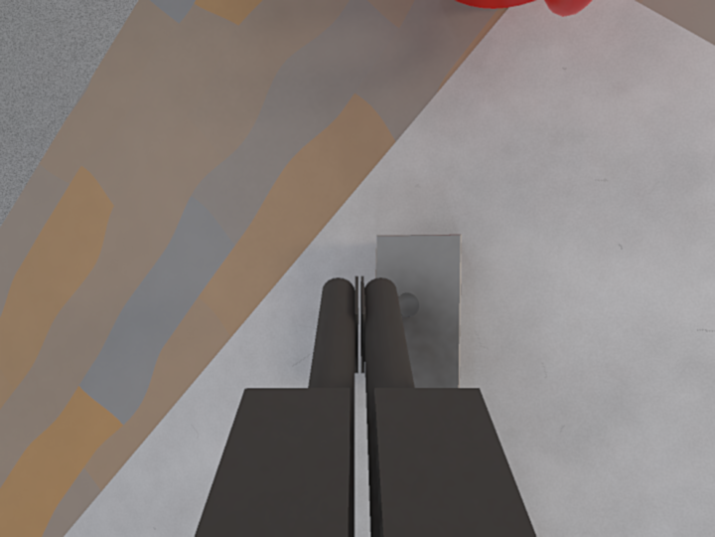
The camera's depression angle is 74 deg.
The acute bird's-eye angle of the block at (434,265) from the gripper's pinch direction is 89 deg.
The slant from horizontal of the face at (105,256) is 0 deg.
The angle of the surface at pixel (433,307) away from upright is 90 deg.
